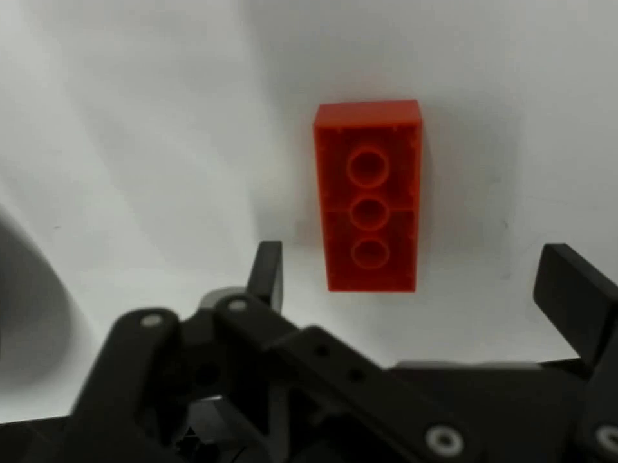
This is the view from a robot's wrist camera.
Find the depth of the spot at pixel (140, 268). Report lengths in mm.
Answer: 210 millimetres
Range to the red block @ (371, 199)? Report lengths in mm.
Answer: 161 millimetres
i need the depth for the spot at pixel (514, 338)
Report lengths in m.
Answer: 0.202 metres
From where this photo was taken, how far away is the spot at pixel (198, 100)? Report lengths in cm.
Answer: 16.6 centimetres
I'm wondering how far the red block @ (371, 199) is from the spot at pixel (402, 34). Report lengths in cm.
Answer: 5.3 centimetres
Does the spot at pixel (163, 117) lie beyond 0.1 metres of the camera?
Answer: Yes
